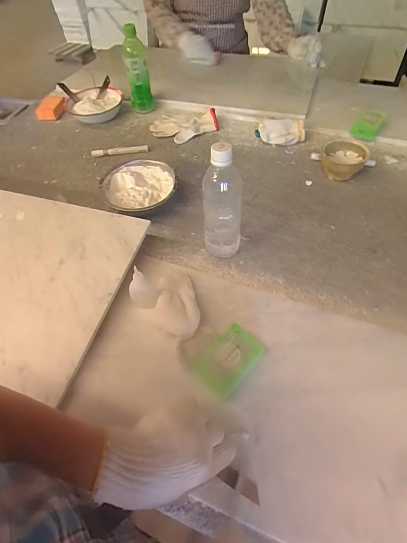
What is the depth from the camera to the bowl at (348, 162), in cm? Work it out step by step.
Edges: (320, 157), (369, 157)
Physical size across the line of sight ≈ 11.0 cm
Size in the image = 369 - 320 = 49 px
Focal length ≈ 310 px
Distance from the camera = focal length × physical size / size in the image = 310 × 11.0 / 49 = 69.6 cm
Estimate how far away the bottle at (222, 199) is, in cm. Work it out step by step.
Edges: (222, 141), (222, 258)
Physical size across the line of sight ≈ 19.0 cm
Size in the image = 258 - 141 = 117 px
Distance from the camera = focal length × physical size / size in the image = 310 × 19.0 / 117 = 50.3 cm
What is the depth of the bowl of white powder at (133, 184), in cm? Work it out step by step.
Edges: (100, 187), (176, 187)
Physical size across the line of sight ≈ 16.3 cm
Size in the image = 176 - 100 = 76 px
Distance from the camera = focal length × physical size / size in the image = 310 × 16.3 / 76 = 66.5 cm
